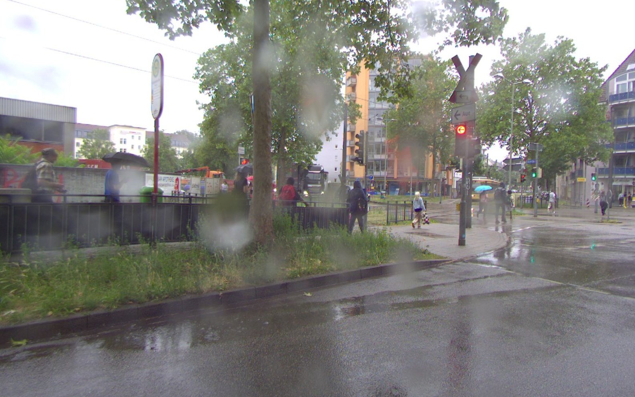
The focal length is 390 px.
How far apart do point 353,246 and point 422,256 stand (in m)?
1.43

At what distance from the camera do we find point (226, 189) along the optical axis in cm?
946

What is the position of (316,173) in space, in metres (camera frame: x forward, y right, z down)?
(45.25, -0.12, -2.73)

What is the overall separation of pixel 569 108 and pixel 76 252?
39932 millimetres

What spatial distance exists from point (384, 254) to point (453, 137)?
4.44 m

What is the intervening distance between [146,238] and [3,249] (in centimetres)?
208

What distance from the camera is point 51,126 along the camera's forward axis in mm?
22896

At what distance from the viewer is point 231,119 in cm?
3180

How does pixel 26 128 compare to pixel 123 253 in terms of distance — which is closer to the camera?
pixel 123 253

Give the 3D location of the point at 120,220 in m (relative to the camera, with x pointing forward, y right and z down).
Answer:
(6.90, -3.47, 0.37)

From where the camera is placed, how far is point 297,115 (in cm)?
3044

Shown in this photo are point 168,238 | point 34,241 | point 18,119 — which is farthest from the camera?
point 18,119

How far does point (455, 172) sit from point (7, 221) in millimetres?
9817

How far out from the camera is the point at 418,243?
30.1 ft

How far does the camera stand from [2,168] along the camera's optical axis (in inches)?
546

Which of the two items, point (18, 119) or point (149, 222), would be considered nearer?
point (149, 222)

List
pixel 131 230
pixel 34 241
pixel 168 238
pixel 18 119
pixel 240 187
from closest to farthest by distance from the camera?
pixel 34 241, pixel 131 230, pixel 168 238, pixel 240 187, pixel 18 119

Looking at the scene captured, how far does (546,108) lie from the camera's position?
36783 millimetres

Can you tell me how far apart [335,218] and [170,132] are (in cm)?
5738

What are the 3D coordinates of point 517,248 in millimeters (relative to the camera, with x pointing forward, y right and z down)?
(36356, 18182, 4319)

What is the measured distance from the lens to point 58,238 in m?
6.26

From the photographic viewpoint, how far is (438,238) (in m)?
11.5
